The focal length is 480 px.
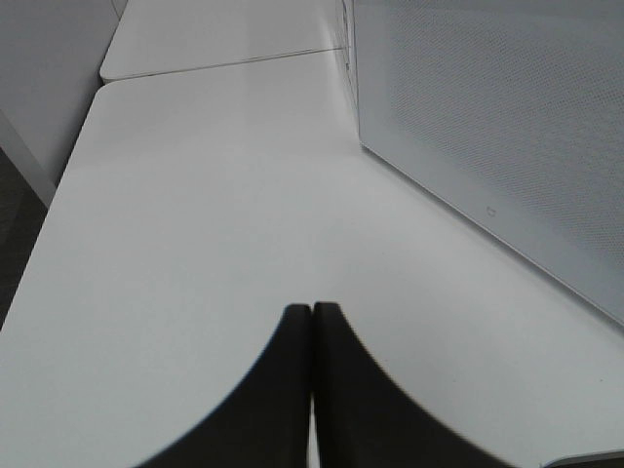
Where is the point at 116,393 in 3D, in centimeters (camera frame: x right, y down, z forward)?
(-15.4, 14.3, 38.5)

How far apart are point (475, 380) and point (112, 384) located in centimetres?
28.3

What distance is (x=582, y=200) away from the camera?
336mm

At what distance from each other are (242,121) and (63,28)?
0.970 ft

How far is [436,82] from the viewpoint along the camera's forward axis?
0.399 meters

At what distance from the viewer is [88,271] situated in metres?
0.479

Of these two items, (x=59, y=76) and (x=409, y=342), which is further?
(x=59, y=76)

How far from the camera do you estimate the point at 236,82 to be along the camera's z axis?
698mm

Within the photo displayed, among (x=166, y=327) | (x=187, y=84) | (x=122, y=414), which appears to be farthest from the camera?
(x=187, y=84)

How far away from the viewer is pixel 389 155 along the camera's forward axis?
51.6 cm

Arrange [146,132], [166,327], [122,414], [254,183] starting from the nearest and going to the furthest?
1. [122,414]
2. [166,327]
3. [254,183]
4. [146,132]

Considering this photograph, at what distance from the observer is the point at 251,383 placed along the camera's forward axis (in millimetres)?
81

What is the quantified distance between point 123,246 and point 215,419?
46.2 centimetres

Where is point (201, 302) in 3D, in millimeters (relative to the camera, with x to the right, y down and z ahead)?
(-98, 81, 435)

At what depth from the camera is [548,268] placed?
0.404 meters

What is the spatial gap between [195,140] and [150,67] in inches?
9.19

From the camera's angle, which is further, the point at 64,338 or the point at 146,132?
the point at 146,132

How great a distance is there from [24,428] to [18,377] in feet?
0.162

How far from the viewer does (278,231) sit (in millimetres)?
483

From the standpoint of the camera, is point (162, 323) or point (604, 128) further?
point (162, 323)

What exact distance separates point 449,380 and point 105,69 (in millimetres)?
697

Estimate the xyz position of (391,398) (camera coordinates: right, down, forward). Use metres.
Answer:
(0.013, 0.030, 0.077)

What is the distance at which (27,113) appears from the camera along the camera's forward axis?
56.9 cm
